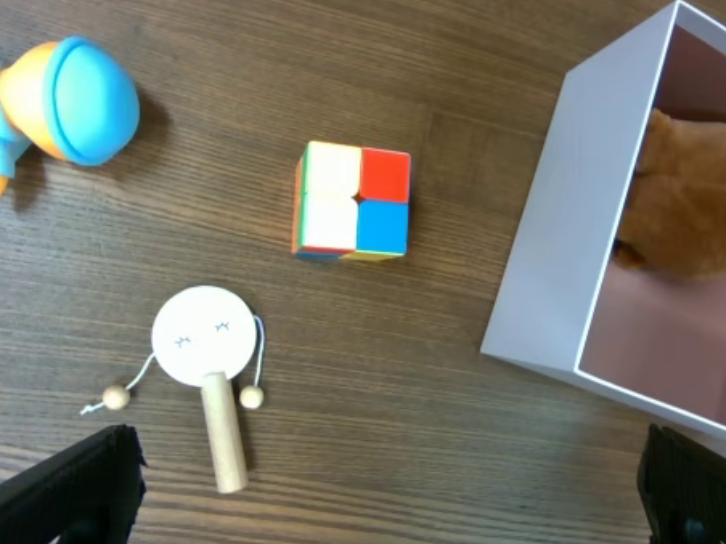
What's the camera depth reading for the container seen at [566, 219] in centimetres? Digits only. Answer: 27.2
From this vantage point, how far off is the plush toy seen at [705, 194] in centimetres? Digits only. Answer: 26.5
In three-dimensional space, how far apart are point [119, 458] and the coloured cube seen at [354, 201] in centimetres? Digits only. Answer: 17.2
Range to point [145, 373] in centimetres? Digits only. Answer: 26.9
